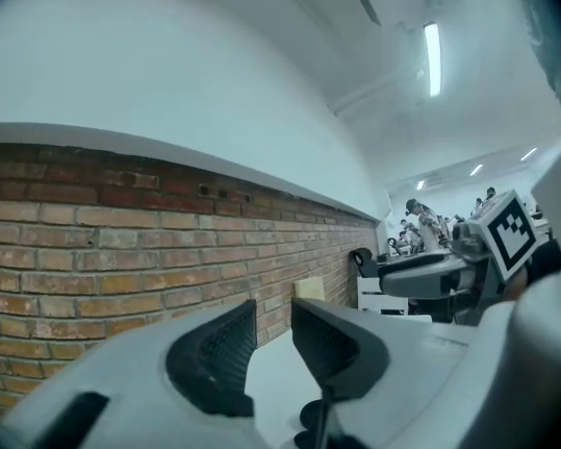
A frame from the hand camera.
Prompt: From the camera, how far is pixel <243, 160>?
Response: 489 millimeters.

Prompt: From the camera, how far is pixel <258, 141>?
Response: 566 millimeters.

Prompt: From the camera, how far is pixel <211, 119>?
Response: 419 millimeters.

Prompt: From the camera, how far is pixel <244, 157>?
Response: 495 millimeters.

